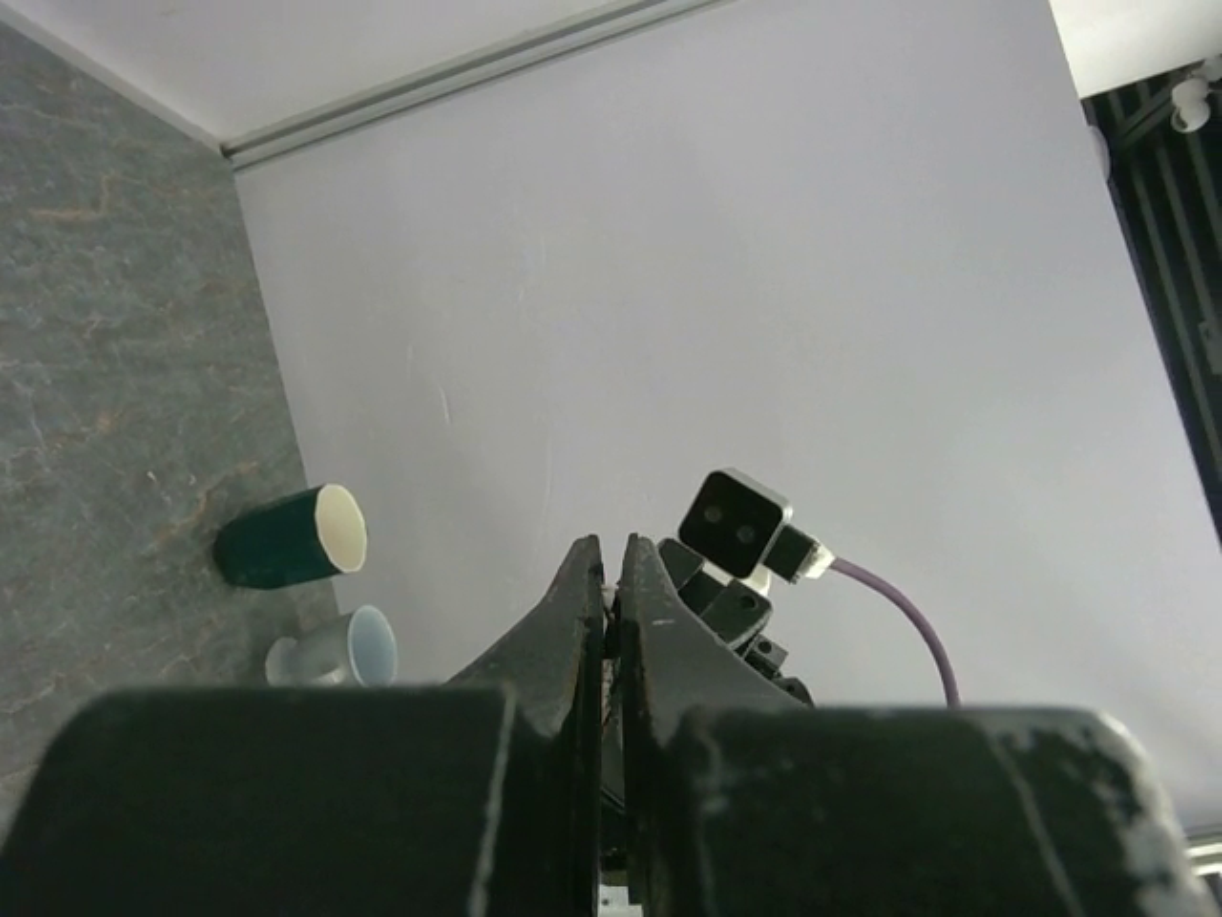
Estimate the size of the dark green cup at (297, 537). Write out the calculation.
Physical size ≈ 13.1 cm
Opposite edges: (214, 555), (363, 523)
Apparent size = √((363 - 214)² + (555 - 523)²) = 152 px
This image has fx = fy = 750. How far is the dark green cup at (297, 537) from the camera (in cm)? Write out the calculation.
Distance from the camera = focal length · physical size / apparent size = 750 · 13.1 / 152 = 64.6 cm
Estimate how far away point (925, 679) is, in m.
0.80
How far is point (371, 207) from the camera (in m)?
0.89
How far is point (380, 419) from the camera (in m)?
0.88
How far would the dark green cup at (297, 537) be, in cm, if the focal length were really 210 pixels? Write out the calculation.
Distance from the camera = focal length · physical size / apparent size = 210 · 13.1 / 152 = 18.1 cm
